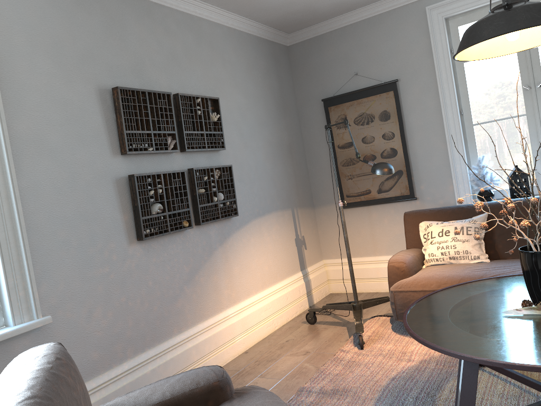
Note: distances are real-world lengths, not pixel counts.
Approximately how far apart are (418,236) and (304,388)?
1.71m

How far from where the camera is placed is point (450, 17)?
4143 millimetres

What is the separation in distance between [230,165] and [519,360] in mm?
2534

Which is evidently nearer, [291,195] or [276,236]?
[276,236]

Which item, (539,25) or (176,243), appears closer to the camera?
(539,25)

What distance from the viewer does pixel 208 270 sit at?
345 cm

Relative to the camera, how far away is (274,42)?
4.73 m

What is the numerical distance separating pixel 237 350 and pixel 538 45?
9.03ft

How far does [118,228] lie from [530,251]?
219 centimetres

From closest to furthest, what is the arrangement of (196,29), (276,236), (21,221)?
(21,221), (196,29), (276,236)

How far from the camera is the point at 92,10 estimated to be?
2863 mm

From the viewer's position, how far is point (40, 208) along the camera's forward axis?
2422 mm

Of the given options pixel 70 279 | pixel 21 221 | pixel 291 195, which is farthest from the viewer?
pixel 291 195

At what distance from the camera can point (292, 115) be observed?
15.9 feet

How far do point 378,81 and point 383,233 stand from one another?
1483 millimetres

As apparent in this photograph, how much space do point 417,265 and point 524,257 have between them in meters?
1.46

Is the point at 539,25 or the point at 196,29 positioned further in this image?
the point at 196,29

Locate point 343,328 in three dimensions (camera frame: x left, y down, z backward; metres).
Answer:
(-0.59, 1.03, -3.78)

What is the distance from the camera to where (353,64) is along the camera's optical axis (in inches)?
181

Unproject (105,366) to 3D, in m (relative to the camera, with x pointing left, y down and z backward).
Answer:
(0.92, 0.93, -2.63)

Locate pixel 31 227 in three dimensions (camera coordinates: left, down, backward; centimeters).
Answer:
(121, 14, -237)

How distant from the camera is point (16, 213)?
2277 millimetres

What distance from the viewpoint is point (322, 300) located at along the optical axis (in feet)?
15.6
